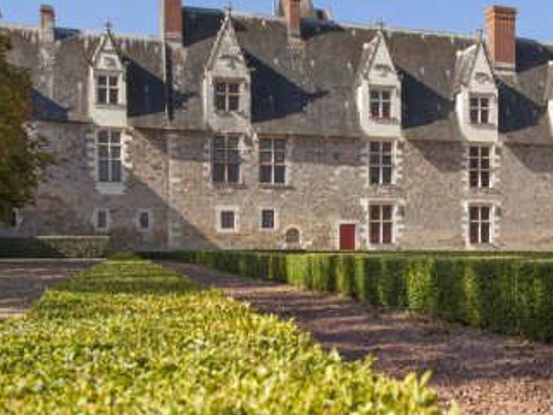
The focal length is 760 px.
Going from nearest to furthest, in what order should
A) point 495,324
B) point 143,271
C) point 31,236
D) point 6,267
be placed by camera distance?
point 495,324 → point 143,271 → point 6,267 → point 31,236

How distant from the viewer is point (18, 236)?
105ft

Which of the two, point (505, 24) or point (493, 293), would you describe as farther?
point (505, 24)

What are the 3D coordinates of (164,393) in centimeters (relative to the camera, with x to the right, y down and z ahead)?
(-40, 69, 287)

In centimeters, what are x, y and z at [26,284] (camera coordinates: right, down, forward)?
(-500, 159, 1643)

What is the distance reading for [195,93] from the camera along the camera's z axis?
33075mm

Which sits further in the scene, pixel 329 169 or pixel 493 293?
pixel 329 169

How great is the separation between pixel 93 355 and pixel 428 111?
104 ft

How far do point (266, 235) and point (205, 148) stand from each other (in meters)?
4.36

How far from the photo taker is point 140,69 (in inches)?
1312

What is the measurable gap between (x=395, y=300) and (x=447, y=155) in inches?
879

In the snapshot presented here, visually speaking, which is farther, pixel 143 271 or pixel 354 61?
pixel 354 61

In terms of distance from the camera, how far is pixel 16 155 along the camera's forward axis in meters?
23.8

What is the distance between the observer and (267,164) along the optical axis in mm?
32972

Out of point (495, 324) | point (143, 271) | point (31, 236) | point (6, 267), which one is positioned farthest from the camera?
point (31, 236)

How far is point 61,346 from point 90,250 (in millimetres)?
27747

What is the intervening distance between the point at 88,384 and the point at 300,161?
30085 millimetres

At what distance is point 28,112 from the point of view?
78.9ft

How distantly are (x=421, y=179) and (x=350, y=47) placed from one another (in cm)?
695

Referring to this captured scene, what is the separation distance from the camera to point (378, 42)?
33.1 m

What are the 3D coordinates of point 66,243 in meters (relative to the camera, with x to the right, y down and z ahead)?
(-8.01, 1.43, 31.16)

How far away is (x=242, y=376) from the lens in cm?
328

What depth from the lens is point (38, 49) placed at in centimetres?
3391
